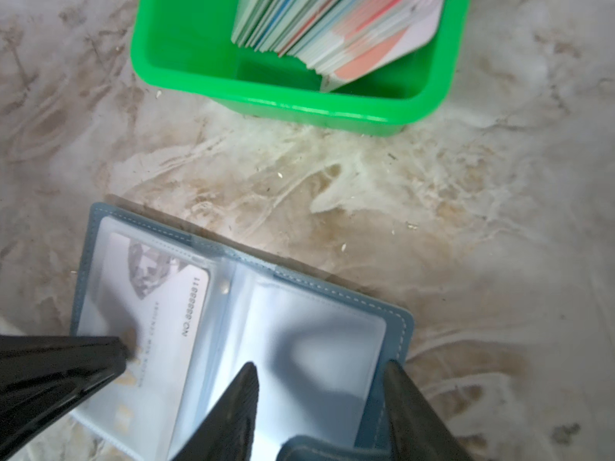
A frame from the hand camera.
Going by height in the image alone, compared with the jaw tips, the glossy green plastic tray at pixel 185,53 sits higher.
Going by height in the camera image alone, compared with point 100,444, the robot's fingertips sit higher.
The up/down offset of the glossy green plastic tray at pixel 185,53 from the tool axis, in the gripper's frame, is 9.9 cm up.
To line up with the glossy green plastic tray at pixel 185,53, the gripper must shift left.
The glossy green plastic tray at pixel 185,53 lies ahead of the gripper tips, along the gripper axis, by 4.8 cm.
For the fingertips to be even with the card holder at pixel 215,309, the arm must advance 2.7 cm.
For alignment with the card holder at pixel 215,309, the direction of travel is left.
